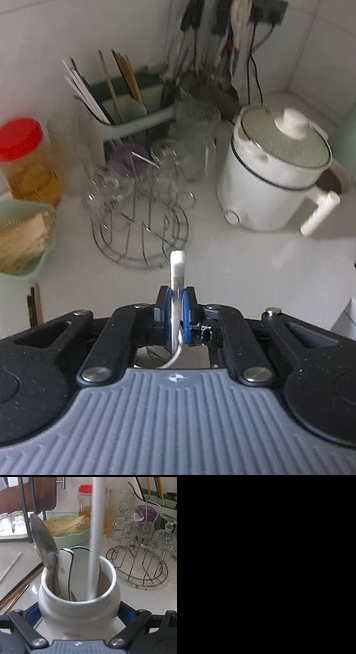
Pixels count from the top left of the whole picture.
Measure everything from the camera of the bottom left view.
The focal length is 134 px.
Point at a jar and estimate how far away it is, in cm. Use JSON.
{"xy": [79, 604], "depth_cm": 8.7}
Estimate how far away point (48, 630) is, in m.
0.202
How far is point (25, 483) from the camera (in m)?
0.346
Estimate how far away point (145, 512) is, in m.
0.257
